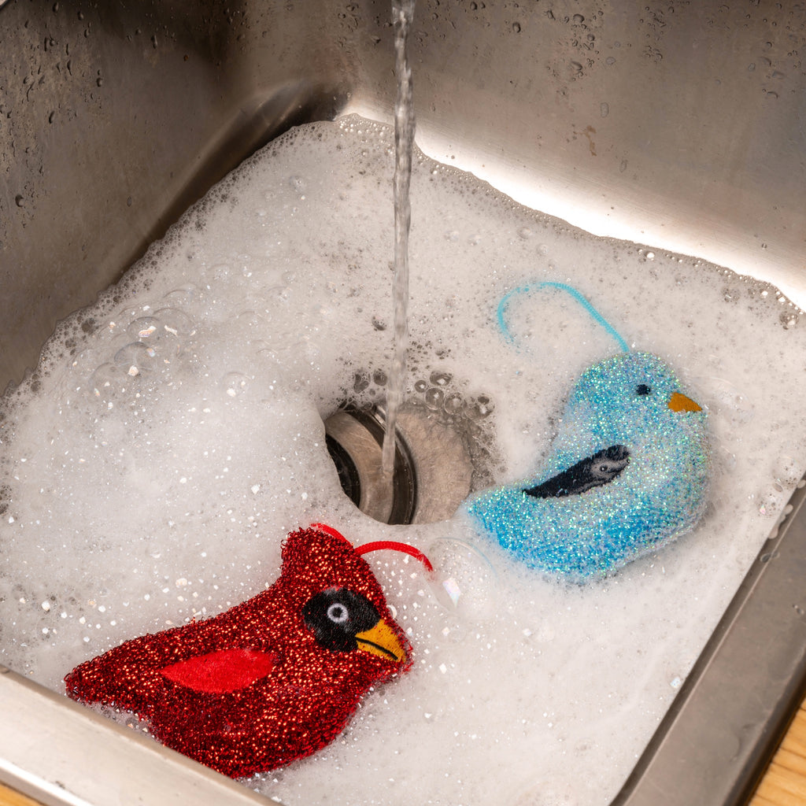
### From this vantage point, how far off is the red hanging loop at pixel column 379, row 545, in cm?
Roughly 52.2 cm.

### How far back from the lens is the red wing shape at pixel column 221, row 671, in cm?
Roughly 47.9 cm.

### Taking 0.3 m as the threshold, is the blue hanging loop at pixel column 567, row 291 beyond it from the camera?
Yes.

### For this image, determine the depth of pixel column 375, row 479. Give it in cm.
Roughly 57.1 cm.

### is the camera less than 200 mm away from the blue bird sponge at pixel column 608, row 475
No.

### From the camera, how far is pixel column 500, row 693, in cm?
Roughly 49.8 cm.

